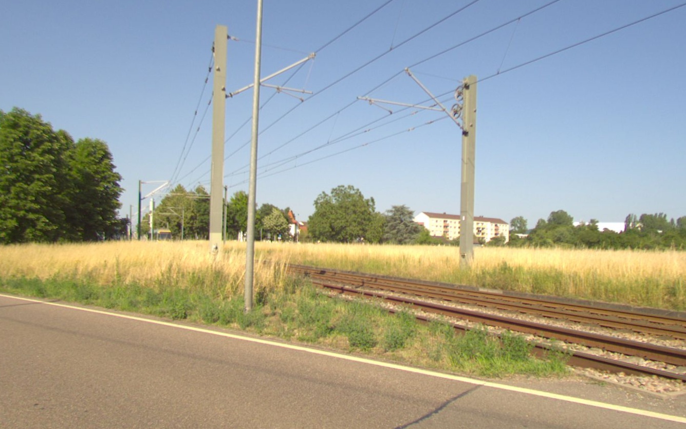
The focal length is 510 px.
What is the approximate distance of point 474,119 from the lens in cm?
1869

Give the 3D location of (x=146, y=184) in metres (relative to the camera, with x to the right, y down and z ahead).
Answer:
(-19.95, -2.97, 51.75)

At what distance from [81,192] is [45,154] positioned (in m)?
5.54

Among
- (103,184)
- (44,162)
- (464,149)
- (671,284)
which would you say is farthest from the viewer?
(103,184)

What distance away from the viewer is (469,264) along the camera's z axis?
17459 mm

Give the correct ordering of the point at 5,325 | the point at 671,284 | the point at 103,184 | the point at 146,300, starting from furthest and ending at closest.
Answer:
the point at 103,184, the point at 671,284, the point at 146,300, the point at 5,325

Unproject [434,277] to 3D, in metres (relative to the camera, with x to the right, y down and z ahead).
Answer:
(3.33, 2.22, 18.57)

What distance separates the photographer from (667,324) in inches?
343

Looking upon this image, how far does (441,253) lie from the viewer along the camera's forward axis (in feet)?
74.2

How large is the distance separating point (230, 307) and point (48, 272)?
1123 centimetres

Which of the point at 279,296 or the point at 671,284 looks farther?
the point at 671,284

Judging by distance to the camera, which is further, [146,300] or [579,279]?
[579,279]

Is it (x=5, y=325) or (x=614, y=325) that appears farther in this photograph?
(x=614, y=325)

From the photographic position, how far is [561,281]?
14113mm

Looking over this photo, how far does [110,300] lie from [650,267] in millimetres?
13840

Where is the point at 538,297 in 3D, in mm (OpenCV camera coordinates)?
(5348, 2202, 14120)

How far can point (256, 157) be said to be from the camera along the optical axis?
30.0 ft

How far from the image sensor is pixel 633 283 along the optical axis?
1214cm

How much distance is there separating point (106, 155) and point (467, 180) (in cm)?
3762

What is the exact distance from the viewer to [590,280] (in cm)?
1334

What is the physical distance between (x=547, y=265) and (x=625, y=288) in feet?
7.46

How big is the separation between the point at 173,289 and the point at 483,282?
30.6ft

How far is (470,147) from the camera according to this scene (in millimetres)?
18613
